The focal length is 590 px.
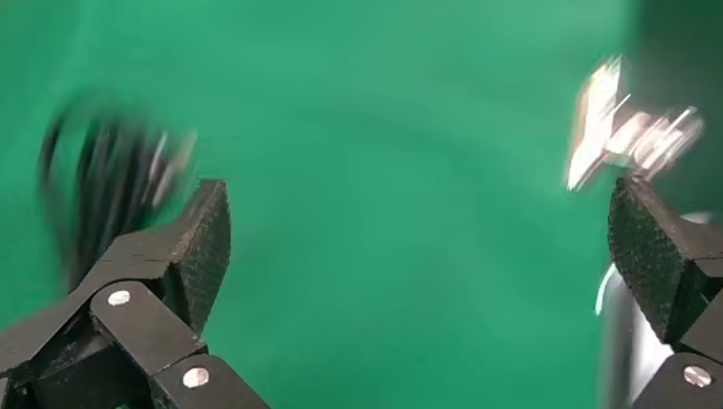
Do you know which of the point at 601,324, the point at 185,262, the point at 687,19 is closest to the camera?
the point at 185,262

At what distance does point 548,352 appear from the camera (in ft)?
0.874

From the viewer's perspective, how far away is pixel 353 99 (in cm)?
29.0

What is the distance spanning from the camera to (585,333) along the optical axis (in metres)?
0.268

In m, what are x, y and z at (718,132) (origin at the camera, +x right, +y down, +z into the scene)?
(0.700, -0.142, 1.119)

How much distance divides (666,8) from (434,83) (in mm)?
1118

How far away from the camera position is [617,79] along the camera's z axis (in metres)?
0.294

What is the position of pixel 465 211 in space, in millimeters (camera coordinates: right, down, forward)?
(50, 3, 280)

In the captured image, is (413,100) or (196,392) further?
(413,100)

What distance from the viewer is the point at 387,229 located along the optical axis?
27.9cm

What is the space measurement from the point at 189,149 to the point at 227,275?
0.064m

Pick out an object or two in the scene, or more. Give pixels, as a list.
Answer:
- cable (99, 179)

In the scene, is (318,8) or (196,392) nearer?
(196,392)

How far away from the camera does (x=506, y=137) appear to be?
28.7 centimetres

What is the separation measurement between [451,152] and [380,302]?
0.079 metres

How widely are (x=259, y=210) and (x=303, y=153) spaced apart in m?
0.034

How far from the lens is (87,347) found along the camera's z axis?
0.104 meters

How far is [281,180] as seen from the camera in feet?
0.929
